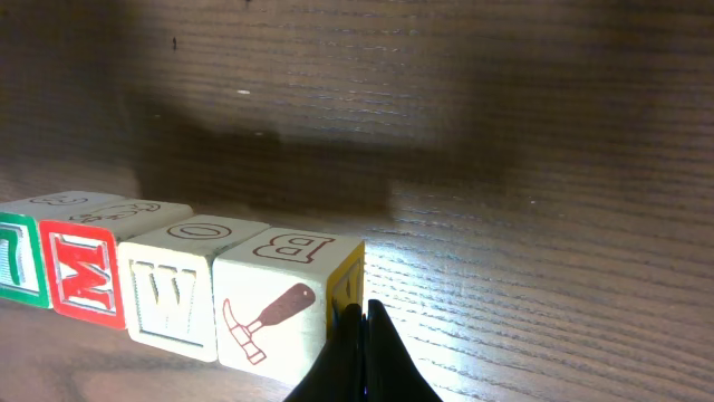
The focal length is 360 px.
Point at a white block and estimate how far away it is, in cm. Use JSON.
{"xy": [291, 273], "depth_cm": 8.3}
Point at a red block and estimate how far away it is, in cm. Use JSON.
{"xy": [78, 245], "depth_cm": 10.3}
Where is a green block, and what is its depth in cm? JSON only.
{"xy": [23, 277], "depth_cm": 11.5}
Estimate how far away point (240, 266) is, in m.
0.085
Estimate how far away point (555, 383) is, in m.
0.133
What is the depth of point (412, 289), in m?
0.141
